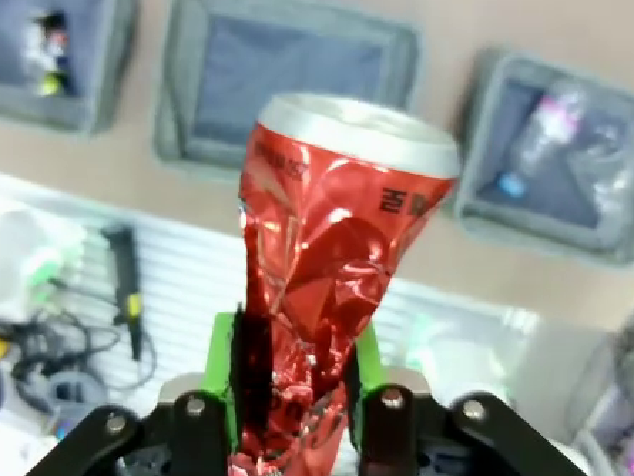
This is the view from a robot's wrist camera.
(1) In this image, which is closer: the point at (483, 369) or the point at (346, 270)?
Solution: point at (346, 270)
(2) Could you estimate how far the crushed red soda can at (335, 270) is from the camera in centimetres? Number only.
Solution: 11.4
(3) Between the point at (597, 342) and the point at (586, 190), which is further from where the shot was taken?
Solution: point at (597, 342)
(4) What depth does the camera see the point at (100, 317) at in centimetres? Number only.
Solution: 88.7
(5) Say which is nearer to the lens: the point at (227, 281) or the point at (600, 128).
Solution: point at (600, 128)
